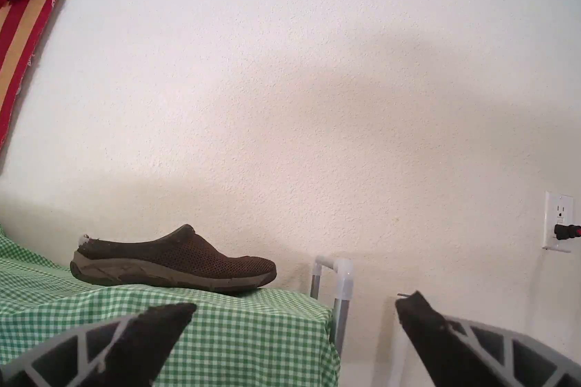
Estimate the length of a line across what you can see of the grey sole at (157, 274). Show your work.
True span: about 23.2 cm
Edges: (70, 266), (263, 284)
Span in the image = sqrt((263 - 70)^2 + (284 - 266)^2) = 194 px
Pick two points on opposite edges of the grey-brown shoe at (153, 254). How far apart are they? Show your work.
True span: about 24.9 cm
Edges: (76, 250), (272, 262)
Span in the image = sqrt((272 - 76)^2 + (262 - 250)^2) = 196 px
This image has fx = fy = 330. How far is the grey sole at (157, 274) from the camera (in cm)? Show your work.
Distance = focal length * true span / span in the image = 330 * 23.2 / 194 = 39.5 cm
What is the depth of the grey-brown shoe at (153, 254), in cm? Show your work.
Distance = focal length * true span / span in the image = 330 * 24.9 / 196 = 41.9 cm
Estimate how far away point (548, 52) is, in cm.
64.9
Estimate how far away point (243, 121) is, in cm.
62.4
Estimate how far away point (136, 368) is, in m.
0.086
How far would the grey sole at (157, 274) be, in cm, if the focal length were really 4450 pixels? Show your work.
Distance = focal length * true span / span in the image = 4450 * 23.2 / 194 = 532.2 cm
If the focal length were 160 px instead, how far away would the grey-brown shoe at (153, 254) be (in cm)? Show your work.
Distance = focal length * true span / span in the image = 160 * 24.9 / 196 = 20.3 cm
